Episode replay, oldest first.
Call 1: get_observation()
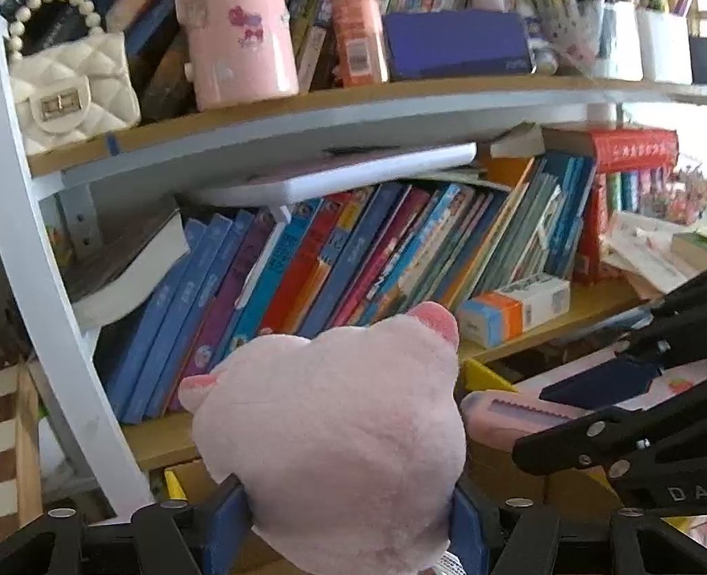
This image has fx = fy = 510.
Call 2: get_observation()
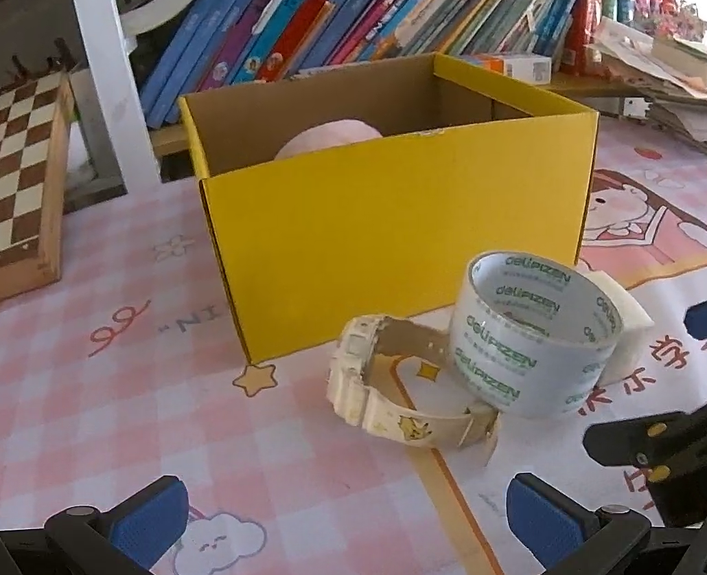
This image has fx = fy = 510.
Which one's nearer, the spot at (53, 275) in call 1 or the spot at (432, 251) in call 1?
the spot at (53, 275) in call 1
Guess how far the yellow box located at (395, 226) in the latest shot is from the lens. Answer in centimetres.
27.6 centimeters
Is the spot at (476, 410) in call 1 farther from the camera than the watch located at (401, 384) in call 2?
nope
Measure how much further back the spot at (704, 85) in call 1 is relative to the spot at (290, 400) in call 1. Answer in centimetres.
44.2 centimeters
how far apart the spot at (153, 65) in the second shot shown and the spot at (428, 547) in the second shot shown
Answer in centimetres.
60.5 centimeters
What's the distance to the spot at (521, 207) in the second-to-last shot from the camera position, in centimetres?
60.6 centimeters
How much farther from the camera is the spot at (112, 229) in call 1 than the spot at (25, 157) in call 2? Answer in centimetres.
20.6 centimeters
